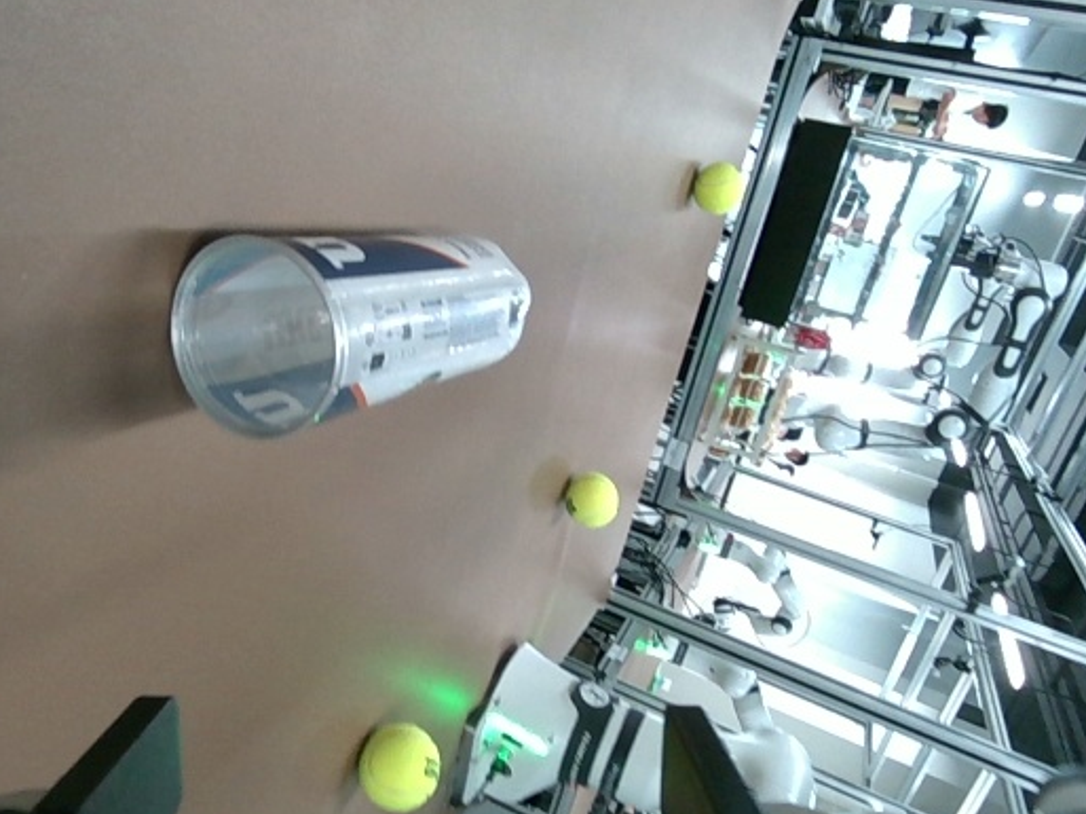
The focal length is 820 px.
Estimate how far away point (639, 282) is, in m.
1.015
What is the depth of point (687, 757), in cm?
13.2
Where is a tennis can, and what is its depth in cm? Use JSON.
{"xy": [351, 328], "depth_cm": 30.9}
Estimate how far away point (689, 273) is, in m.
1.330
